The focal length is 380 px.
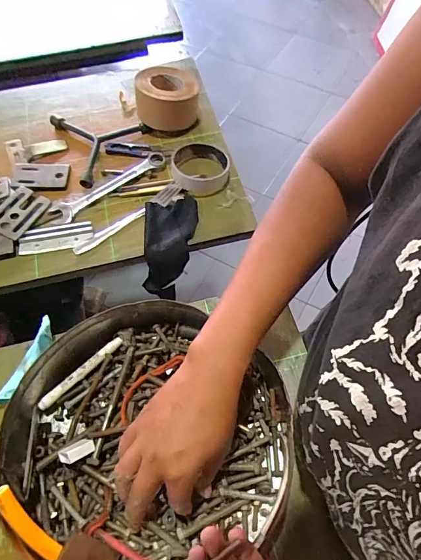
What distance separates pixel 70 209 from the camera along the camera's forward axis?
1.787 feet

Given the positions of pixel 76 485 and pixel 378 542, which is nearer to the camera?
pixel 378 542

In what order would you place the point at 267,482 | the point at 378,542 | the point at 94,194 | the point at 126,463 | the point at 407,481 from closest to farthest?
1. the point at 407,481
2. the point at 378,542
3. the point at 126,463
4. the point at 267,482
5. the point at 94,194

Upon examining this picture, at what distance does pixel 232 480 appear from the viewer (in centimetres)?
35.7

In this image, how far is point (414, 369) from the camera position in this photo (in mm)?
214

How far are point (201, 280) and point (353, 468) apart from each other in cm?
127.2

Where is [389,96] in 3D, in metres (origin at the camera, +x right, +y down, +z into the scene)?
(0.138, -0.141, 0.306)

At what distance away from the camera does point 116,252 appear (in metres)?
0.517

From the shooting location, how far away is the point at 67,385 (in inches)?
15.88

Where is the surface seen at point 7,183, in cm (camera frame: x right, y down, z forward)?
(-29.2, -13.7, 56.2)

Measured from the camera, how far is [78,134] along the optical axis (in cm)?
61.3

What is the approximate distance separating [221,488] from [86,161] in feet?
1.636

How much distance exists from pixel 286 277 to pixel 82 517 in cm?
29.2

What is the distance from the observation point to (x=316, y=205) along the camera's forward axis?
35.3 cm

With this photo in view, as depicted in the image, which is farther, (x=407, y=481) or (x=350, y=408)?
(x=350, y=408)

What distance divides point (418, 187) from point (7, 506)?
1.261 feet

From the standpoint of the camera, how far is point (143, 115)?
586 mm

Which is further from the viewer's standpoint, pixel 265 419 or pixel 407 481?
pixel 265 419

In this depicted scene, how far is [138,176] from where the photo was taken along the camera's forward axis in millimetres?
574

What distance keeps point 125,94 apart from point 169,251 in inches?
12.47

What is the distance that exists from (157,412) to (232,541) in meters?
0.112

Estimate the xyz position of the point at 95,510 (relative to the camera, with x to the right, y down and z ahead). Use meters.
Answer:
(-0.110, 0.221, 0.350)

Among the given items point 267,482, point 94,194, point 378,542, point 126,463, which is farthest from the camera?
point 94,194
